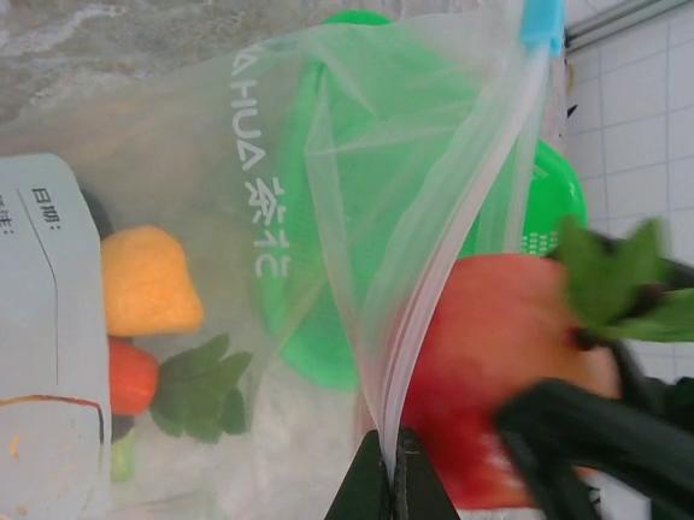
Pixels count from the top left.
The carrot width in metres? Roughly is fine.
0.03m
which one closer to camera, the zip-top bag or the carrot?
the carrot
Tell me how far into the scene the orange citrus sits, measured from the camera. (Unit: metres) Roughly is fine.
0.26m
